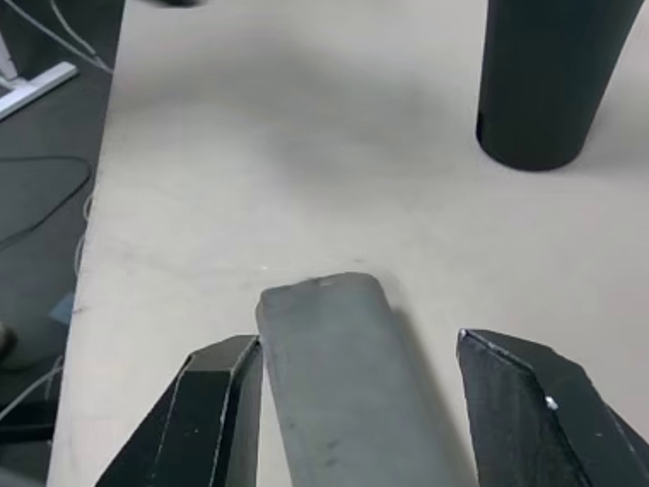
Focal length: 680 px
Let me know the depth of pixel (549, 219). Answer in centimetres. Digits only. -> 33.5
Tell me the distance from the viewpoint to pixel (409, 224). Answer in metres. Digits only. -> 0.337
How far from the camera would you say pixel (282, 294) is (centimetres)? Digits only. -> 28.8
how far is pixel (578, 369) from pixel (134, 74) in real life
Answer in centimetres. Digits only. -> 42.1
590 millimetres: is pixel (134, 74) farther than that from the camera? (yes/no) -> No.
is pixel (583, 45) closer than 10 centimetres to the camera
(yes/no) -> No.
